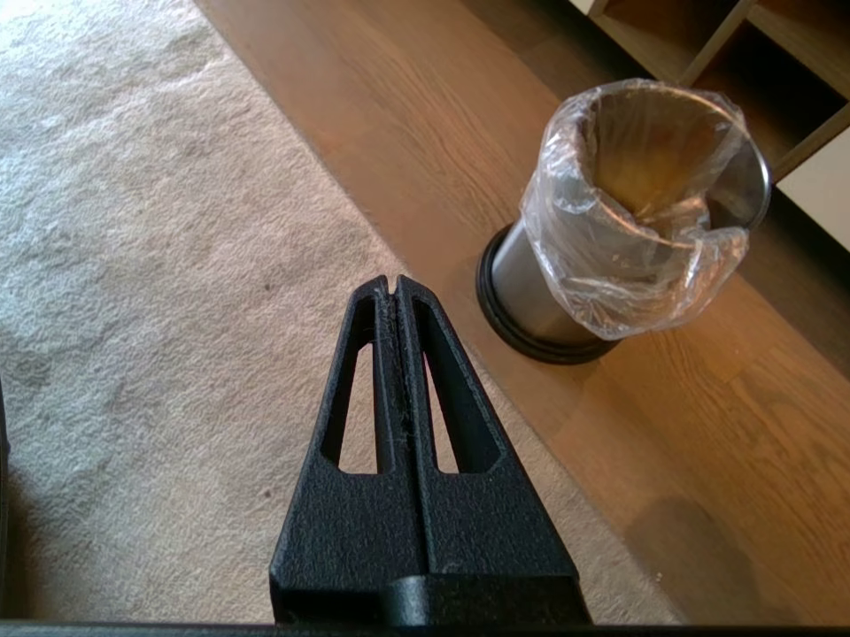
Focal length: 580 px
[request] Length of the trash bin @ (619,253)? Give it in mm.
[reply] It's about 367 millimeters long.
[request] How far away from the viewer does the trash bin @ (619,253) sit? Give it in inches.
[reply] 21.3 inches.
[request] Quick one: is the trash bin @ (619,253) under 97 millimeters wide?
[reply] no
